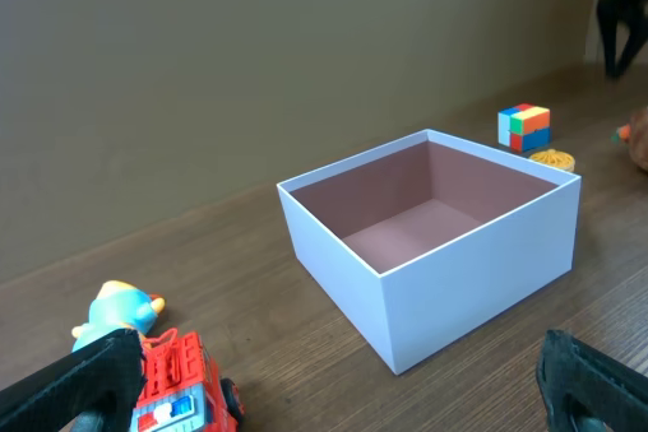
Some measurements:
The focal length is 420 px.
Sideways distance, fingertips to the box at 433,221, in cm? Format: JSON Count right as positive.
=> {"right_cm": 10.2}
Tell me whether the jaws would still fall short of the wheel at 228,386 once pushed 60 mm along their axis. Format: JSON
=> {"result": true}
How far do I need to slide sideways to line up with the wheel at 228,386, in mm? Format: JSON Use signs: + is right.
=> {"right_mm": -75}
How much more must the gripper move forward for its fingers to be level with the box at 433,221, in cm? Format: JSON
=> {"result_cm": 33.9}
